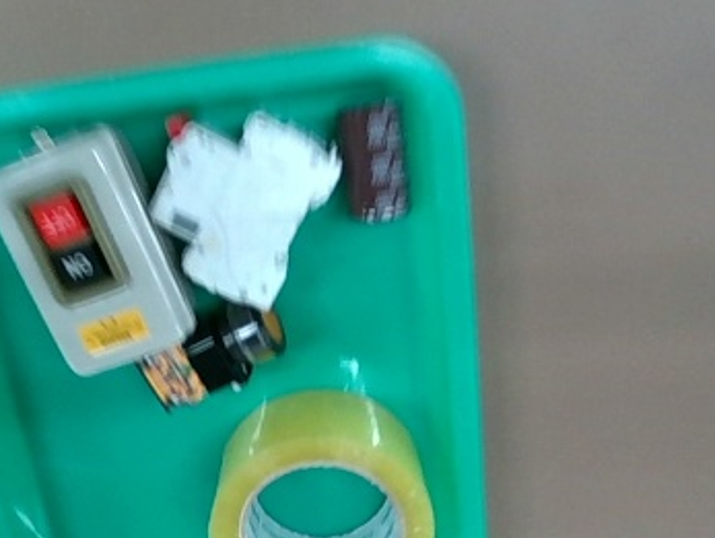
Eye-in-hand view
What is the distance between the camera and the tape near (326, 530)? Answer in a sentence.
The range from the camera to the tape near (326, 530) is 44.0 cm.

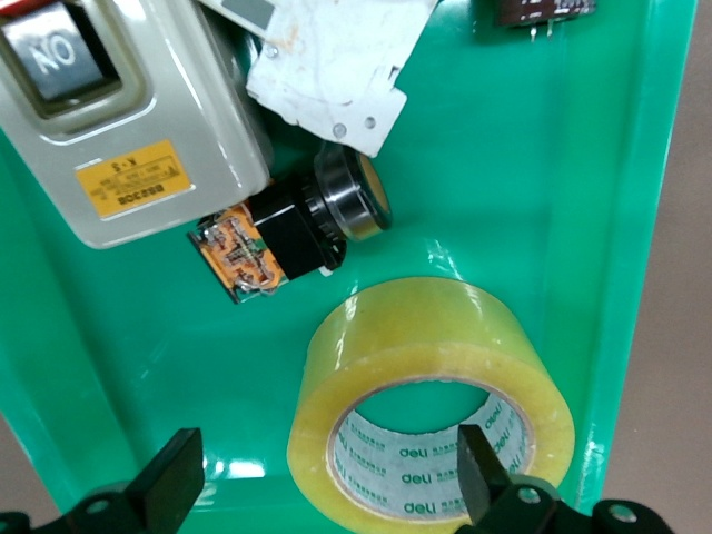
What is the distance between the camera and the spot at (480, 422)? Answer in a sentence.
The range from the camera to the spot at (480, 422) is 21.4 cm.

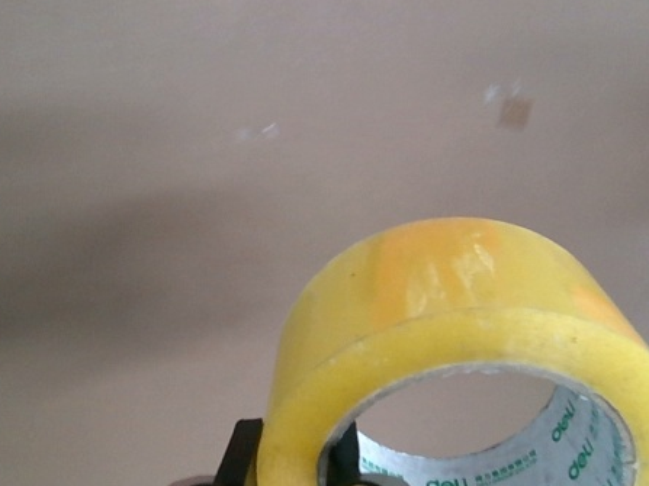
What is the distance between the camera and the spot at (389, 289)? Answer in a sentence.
The range from the camera to the spot at (389, 289) is 13.3 cm.

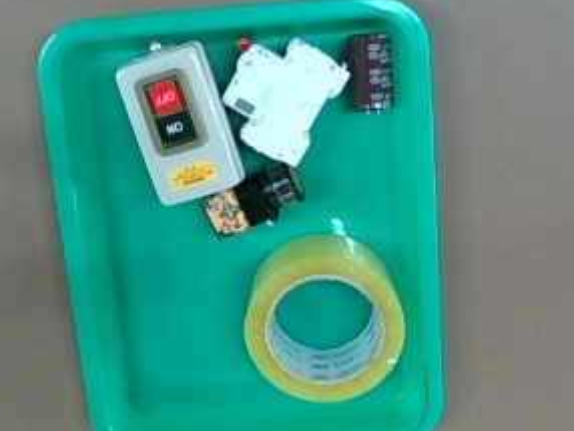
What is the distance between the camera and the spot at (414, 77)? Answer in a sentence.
The range from the camera to the spot at (414, 77) is 51.6 cm.

